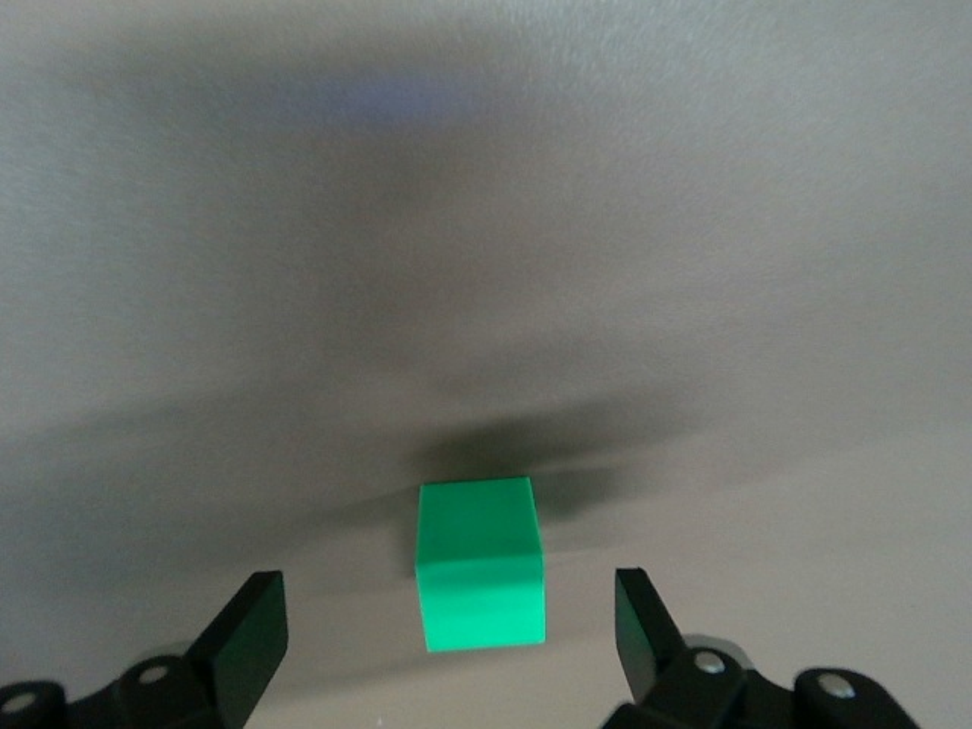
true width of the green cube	3.5 centimetres
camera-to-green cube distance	15.8 centimetres
